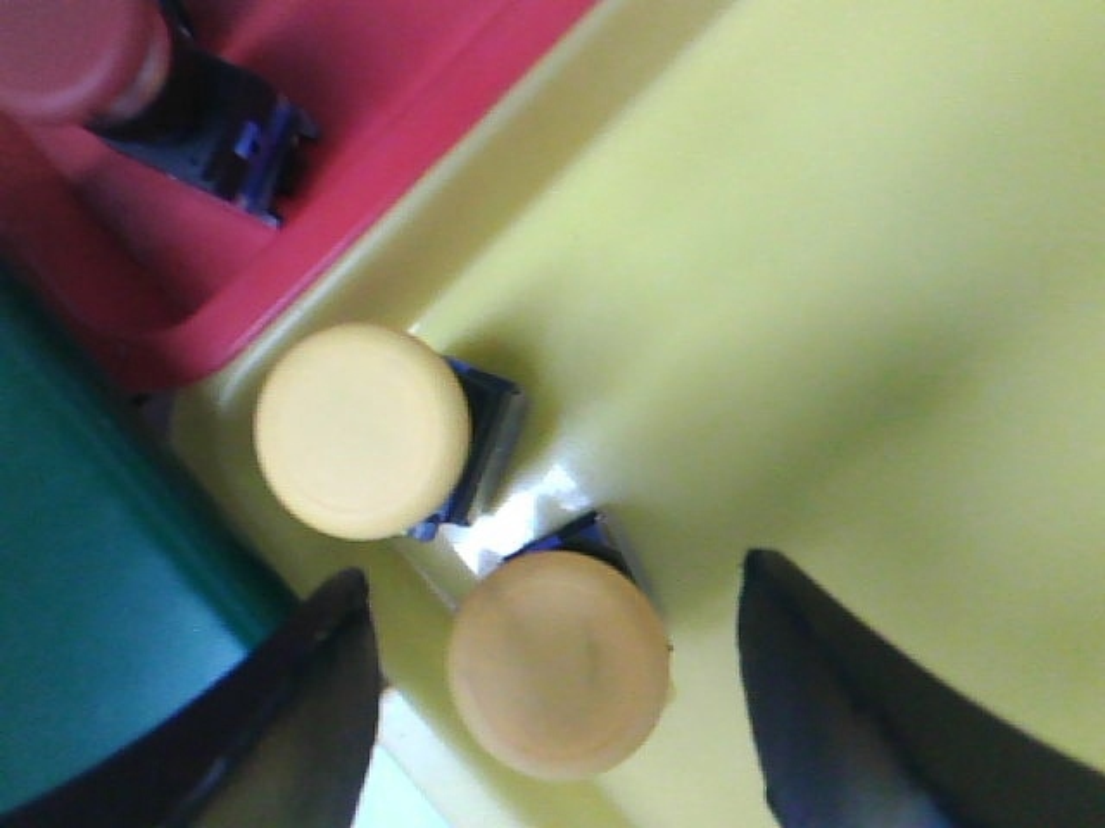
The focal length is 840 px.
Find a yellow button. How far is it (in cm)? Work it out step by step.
Pixel: (560, 661)
Edge pixels: (495, 568), (622, 762)
Size in pixels = √((622 - 495)² + (762 - 568)²) = 232 px
Real size ≈ 3.7 cm
Distance = focal length × real size / size in pixels = 840 × 3.7 / 232 = 13.4 cm
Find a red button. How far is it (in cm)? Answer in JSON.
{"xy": [68, 56], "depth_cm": 15.3}
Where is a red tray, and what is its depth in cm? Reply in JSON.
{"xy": [406, 121], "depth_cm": 19.3}
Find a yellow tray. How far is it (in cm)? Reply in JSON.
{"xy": [829, 294], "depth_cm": 20.8}
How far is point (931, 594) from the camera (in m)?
0.20
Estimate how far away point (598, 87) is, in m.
0.21
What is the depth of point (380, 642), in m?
0.19
